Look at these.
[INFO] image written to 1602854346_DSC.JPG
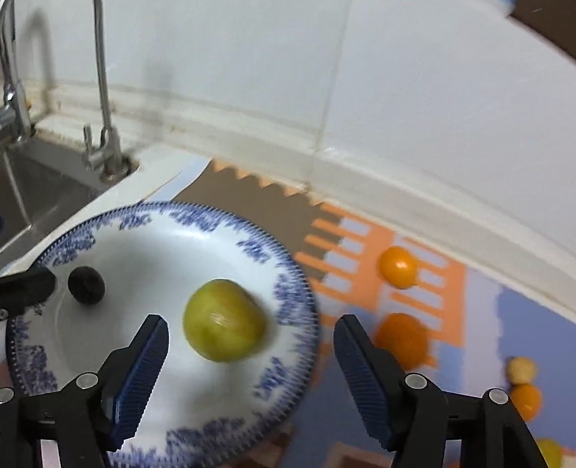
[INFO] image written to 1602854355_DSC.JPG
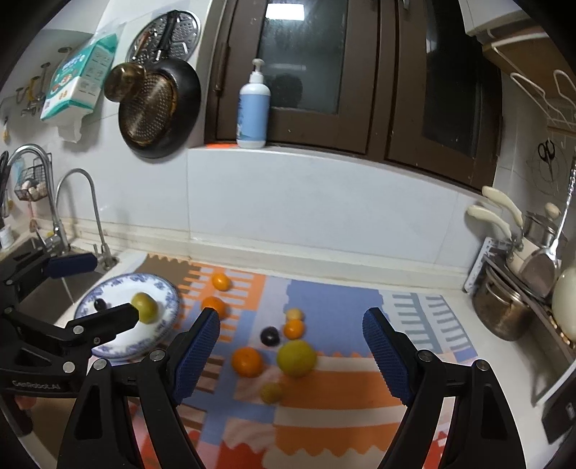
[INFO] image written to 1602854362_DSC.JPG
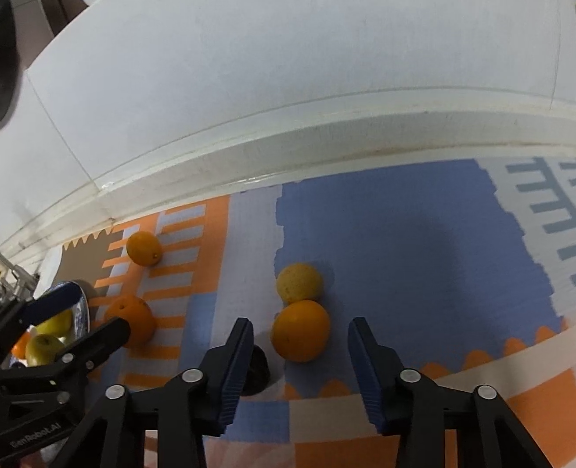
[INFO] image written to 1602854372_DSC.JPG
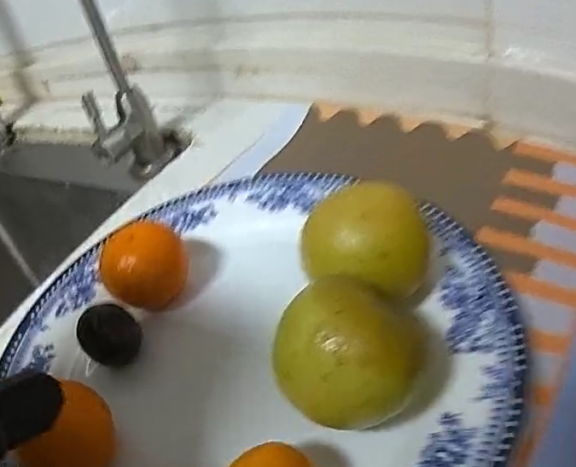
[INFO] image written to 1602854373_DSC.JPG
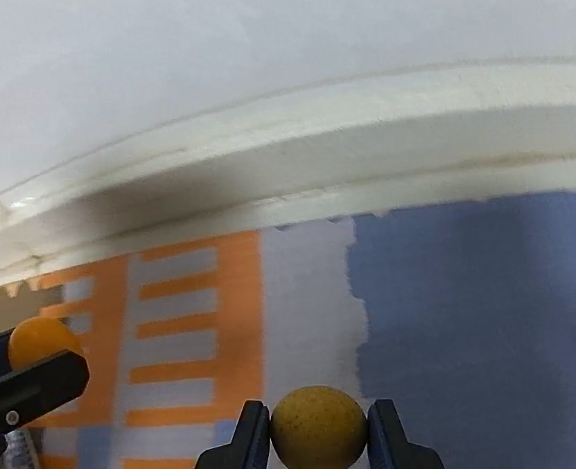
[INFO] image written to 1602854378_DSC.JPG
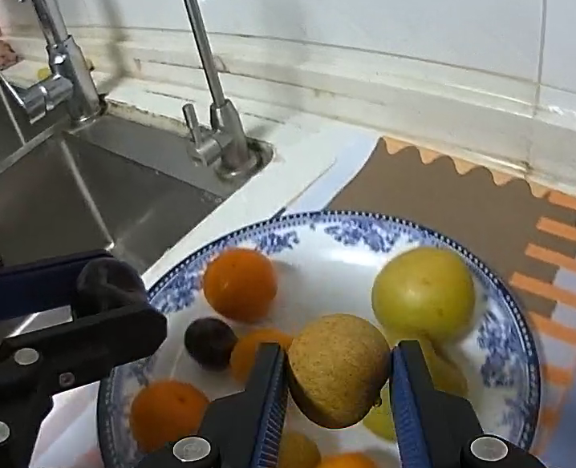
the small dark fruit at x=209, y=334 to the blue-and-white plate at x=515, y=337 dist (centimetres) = 15
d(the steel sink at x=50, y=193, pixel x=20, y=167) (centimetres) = 9
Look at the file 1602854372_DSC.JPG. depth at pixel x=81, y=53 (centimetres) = 48
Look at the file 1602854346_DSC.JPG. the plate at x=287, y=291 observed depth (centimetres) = 22
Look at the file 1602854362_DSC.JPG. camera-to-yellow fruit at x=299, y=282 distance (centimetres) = 15
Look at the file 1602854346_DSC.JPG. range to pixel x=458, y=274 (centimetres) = 28
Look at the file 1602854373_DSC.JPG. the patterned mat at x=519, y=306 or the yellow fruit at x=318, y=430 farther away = patterned mat
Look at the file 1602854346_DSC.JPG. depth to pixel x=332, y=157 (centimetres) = 32
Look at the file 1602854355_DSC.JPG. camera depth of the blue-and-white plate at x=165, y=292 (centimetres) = 35
